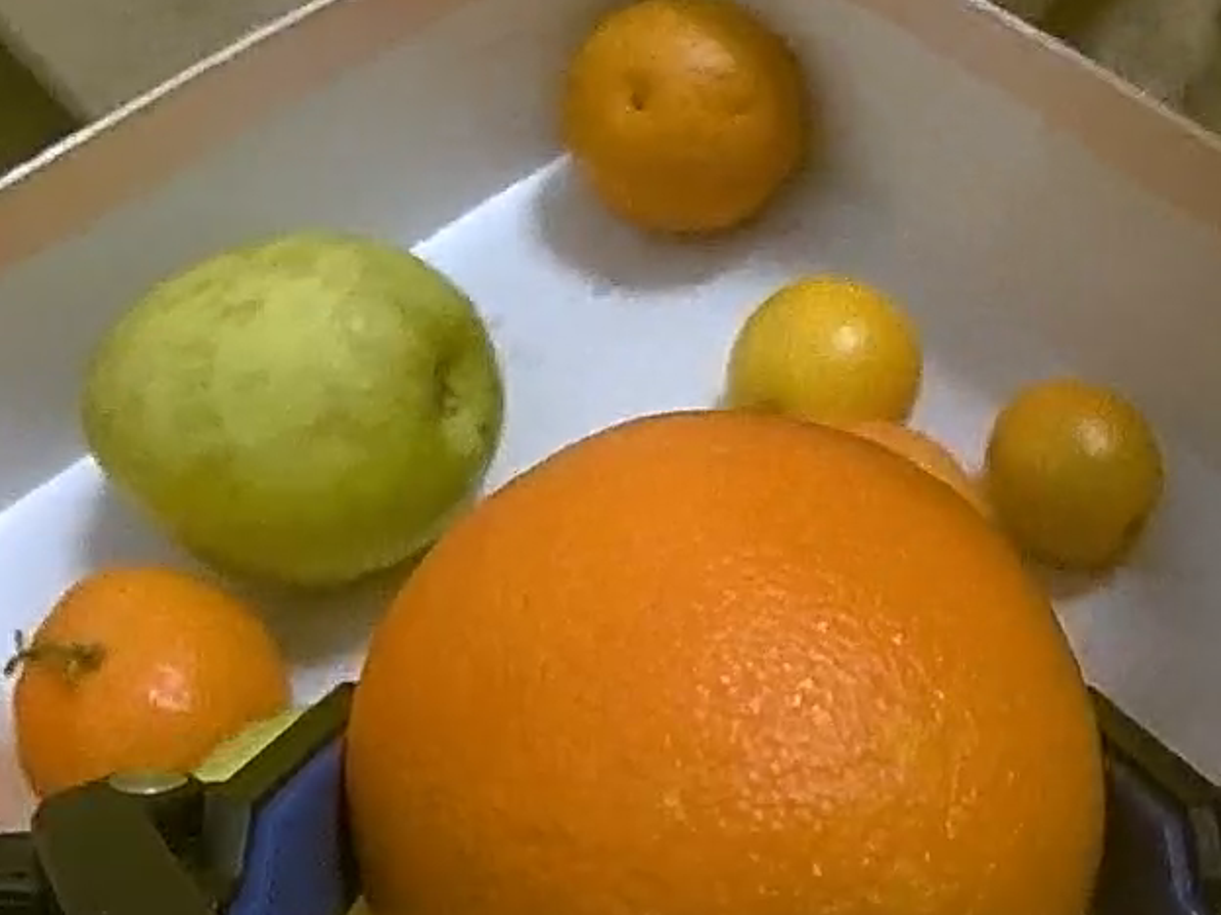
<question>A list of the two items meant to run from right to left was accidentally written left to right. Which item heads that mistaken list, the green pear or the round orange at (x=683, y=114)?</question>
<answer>The green pear.</answer>
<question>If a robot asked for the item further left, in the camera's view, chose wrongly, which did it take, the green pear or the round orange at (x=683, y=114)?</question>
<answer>The round orange.</answer>
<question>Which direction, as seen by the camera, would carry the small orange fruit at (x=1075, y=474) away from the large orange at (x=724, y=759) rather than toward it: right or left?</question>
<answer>Right.</answer>
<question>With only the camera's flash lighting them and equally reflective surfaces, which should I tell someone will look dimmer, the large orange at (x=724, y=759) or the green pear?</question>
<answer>The green pear.</answer>
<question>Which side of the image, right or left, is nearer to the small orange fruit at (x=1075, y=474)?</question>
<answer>Right.</answer>
